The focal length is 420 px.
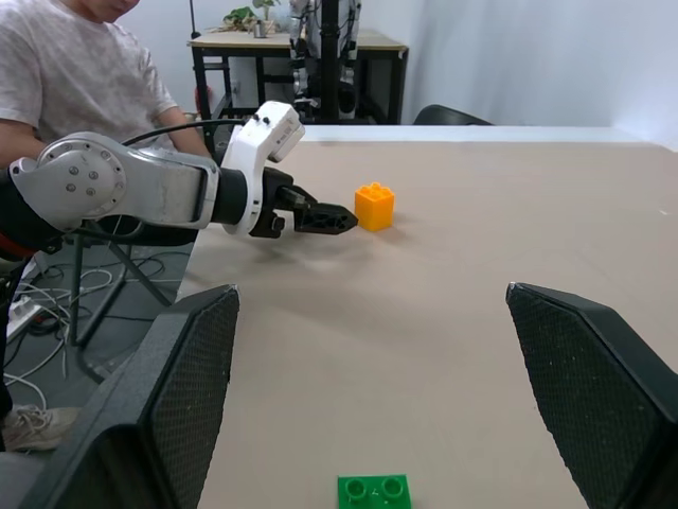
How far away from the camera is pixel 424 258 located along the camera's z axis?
0.397 metres

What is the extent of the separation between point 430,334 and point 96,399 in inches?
10.60

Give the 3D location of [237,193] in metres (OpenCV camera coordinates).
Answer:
(-0.078, -0.048, 0.340)

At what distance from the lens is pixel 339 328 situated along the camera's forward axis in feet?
1.014

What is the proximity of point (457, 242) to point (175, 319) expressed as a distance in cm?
38.3

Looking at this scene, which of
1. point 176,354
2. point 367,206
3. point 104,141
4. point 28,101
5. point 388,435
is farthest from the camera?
point 28,101

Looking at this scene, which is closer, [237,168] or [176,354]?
[176,354]

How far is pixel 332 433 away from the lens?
23.2 centimetres

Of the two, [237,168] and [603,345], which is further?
[237,168]

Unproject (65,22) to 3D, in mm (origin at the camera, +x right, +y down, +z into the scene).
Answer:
(-601, -510, 928)

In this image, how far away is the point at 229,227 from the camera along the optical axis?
14.47 inches

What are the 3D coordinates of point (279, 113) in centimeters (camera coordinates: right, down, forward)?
(-4.7, -11.5, 35.0)

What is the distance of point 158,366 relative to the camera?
0.064 meters

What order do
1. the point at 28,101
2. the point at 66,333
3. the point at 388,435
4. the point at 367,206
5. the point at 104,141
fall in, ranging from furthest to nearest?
1. the point at 66,333
2. the point at 28,101
3. the point at 367,206
4. the point at 104,141
5. the point at 388,435

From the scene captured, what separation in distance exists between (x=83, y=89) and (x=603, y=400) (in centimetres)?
117.9

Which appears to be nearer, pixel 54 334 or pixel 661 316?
pixel 661 316

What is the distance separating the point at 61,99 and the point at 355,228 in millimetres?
899

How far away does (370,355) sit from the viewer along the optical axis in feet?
0.933

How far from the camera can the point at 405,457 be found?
8.68 inches

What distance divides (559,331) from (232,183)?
29.6 centimetres

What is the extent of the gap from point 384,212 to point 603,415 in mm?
371

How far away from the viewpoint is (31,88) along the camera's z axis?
883mm

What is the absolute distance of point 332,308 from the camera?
1.083 ft
